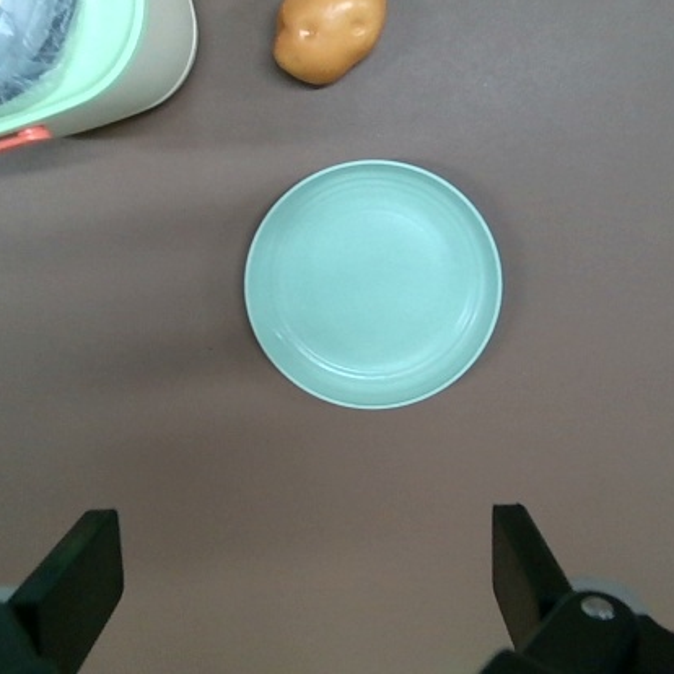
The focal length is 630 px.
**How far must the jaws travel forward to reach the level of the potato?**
28.8 centimeters.

